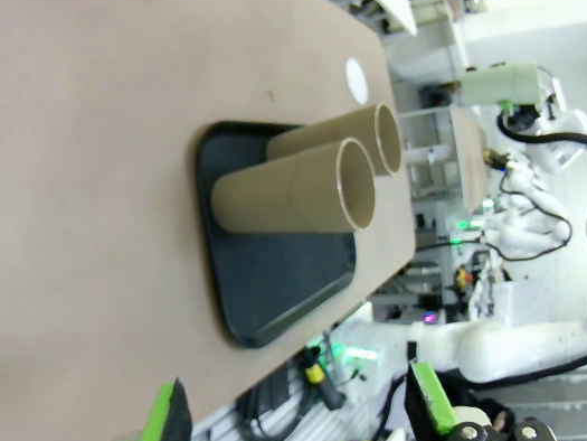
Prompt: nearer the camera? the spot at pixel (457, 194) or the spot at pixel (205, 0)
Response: The spot at pixel (205, 0)

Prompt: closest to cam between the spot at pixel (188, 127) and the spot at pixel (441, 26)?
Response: The spot at pixel (188, 127)

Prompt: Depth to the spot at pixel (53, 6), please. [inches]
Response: 11.0 in

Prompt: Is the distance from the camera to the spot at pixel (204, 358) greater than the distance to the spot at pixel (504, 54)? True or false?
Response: False

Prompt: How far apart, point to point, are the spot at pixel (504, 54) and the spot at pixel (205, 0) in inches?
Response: 165.6 in

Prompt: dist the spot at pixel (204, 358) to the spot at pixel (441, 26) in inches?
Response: 154.8 in

